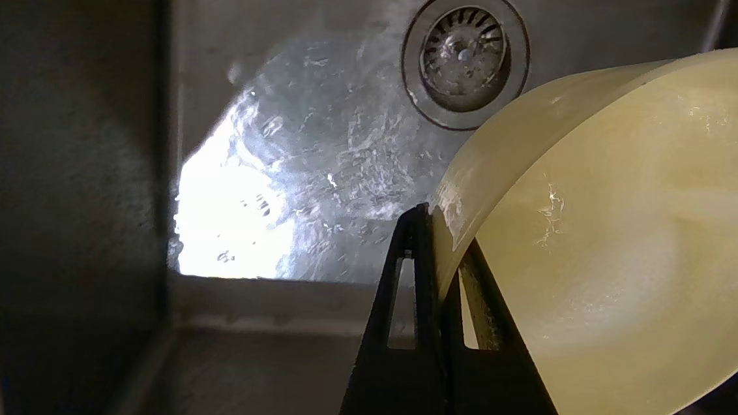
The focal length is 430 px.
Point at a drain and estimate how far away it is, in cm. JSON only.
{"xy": [465, 46], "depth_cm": 37.8}
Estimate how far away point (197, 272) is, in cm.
37.9
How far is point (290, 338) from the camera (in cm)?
40.2
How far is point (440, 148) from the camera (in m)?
0.40
